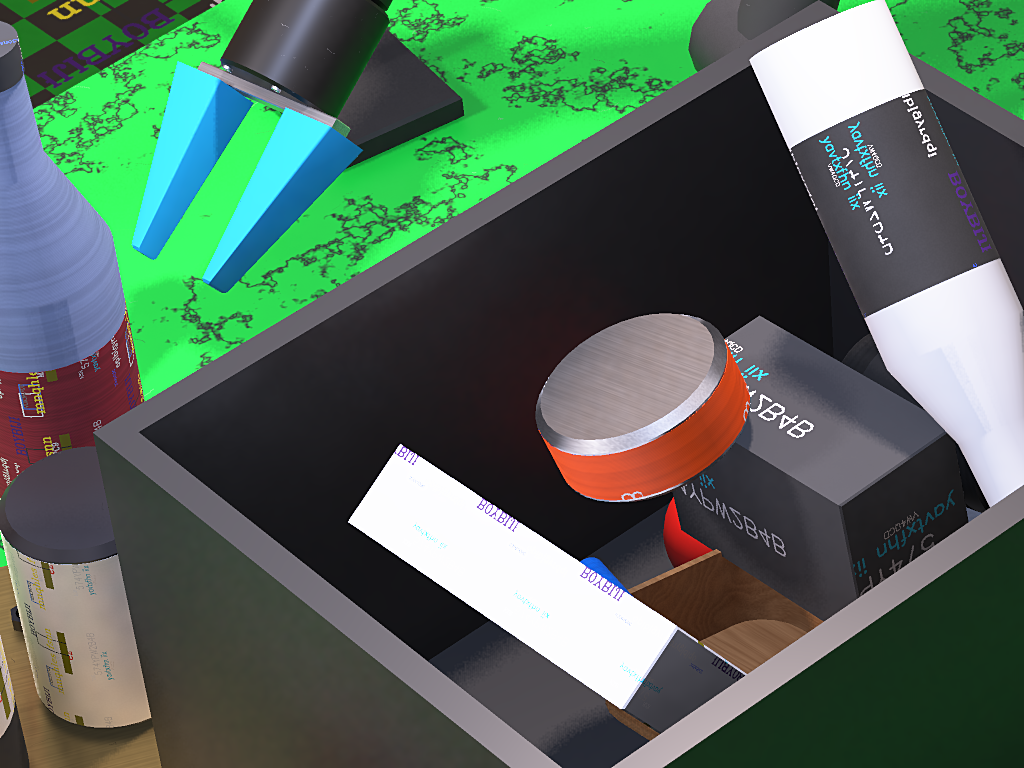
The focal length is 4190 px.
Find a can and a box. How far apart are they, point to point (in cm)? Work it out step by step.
Can: pixel (72, 592), depth ≈ 180.5 cm
Box: pixel (541, 594), depth ≈ 163.9 cm
Gap across the image ≈ 20.1 cm
Depth gap = 180.5 - 163.9 = 16.6 cm
Distance = sqrt(gap across the image^2 + depth gap^2) = sqrt(20.1^2 + 16.6^2) = 26.1 cm
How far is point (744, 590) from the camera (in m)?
1.82
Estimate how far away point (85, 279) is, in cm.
180.6
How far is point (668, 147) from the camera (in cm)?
181.7
